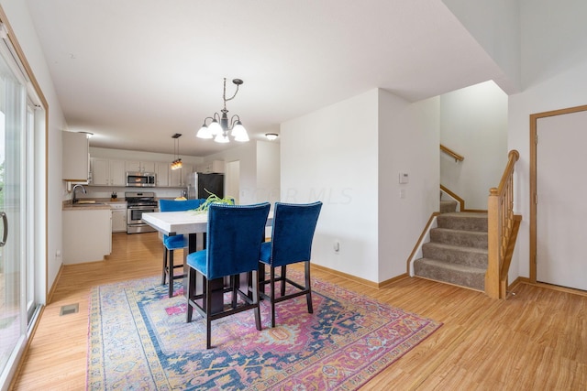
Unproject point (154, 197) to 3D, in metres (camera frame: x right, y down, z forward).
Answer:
(-3.99, 0.05, 7.61)

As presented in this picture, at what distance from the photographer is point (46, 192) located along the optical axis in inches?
95.9

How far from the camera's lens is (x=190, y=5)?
1677mm

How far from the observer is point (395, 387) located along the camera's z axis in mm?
1491

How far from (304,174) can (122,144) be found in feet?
16.5

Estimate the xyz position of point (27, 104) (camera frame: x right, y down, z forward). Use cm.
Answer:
(-210, -71, 208)

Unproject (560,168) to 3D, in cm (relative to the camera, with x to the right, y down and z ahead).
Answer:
(296, -29, 293)

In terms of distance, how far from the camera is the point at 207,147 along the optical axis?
22.6 ft

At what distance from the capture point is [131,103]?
3527 millimetres

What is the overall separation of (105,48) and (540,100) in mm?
4498

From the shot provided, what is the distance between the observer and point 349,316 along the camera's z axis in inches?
91.8

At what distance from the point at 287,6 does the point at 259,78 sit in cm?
112

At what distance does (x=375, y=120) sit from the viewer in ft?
9.99

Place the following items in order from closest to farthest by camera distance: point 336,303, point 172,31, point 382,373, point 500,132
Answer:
point 382,373 → point 172,31 → point 336,303 → point 500,132

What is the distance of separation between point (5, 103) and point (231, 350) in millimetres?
2069

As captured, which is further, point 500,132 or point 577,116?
point 500,132

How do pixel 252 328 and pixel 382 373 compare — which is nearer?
pixel 382 373

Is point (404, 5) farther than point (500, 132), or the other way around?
point (500, 132)

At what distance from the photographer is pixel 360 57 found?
2.33 metres

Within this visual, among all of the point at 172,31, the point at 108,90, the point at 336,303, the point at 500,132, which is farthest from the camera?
the point at 500,132

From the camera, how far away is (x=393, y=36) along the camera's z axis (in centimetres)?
201

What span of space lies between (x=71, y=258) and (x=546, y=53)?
21.9ft

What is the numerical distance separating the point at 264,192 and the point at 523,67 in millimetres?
4647
